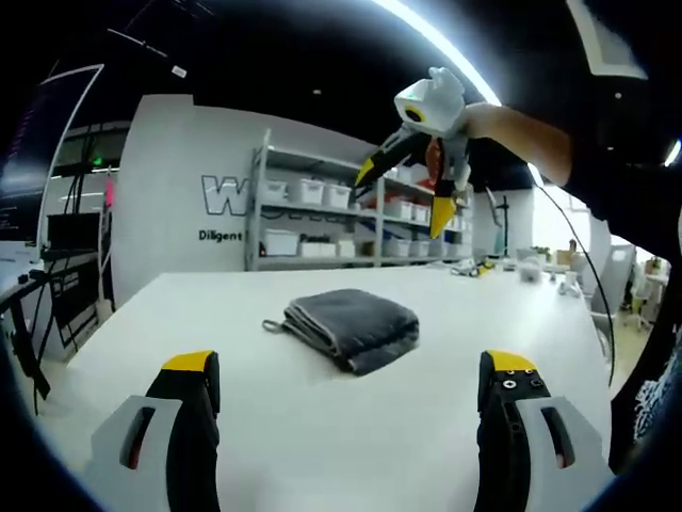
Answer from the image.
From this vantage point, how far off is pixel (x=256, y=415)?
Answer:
6.2 inches
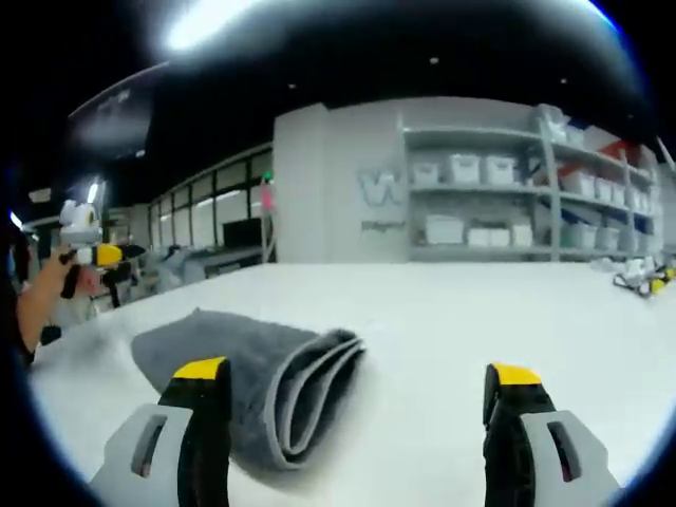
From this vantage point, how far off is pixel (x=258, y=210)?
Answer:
140.2 inches
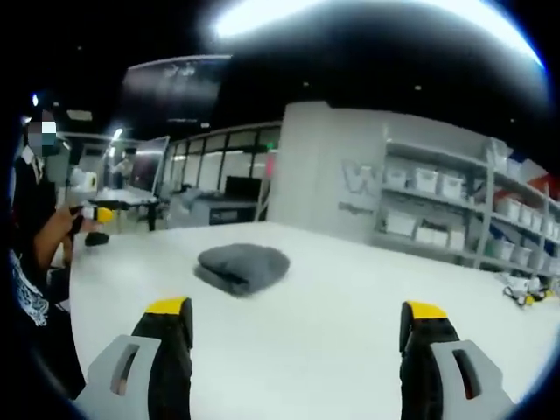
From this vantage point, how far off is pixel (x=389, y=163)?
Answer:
91.7 inches
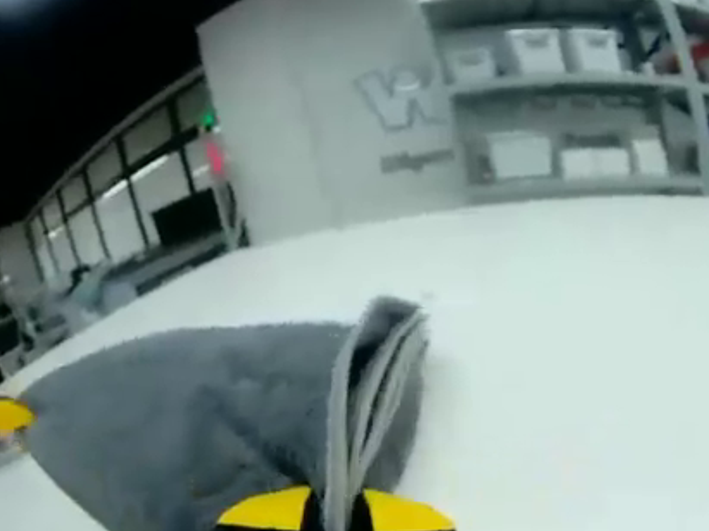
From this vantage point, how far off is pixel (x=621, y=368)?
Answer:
6.5 inches
